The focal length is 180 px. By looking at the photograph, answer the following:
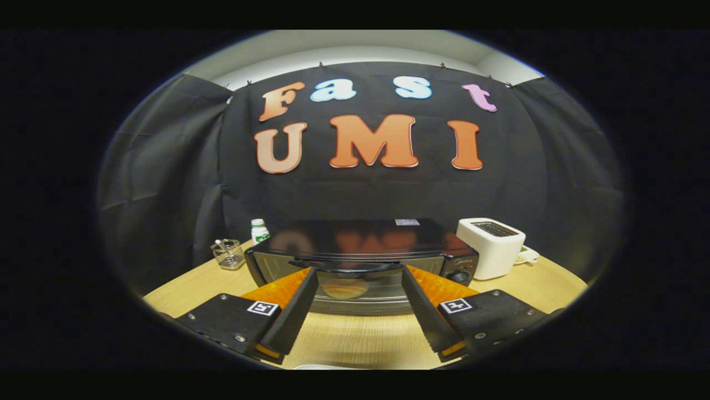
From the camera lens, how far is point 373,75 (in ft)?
1.95

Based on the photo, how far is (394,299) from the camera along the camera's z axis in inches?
10.27

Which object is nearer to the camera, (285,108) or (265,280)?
(265,280)

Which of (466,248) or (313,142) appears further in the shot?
(313,142)

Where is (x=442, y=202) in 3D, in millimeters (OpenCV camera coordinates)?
(346, -23, 701)

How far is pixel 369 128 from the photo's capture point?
0.66m

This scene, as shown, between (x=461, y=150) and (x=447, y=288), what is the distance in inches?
28.78

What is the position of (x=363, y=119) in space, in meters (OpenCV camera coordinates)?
(0.015, -0.406, 0.657)

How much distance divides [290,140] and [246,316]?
2.637ft

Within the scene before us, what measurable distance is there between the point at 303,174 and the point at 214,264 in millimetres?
594

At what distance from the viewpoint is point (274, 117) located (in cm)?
69.9

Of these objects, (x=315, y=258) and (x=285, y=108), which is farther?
(x=285, y=108)

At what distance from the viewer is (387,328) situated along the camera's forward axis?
25.5 cm

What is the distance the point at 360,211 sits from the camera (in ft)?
2.46

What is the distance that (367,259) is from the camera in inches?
9.30

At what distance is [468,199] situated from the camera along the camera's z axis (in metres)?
0.69

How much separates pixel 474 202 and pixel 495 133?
15.56 inches
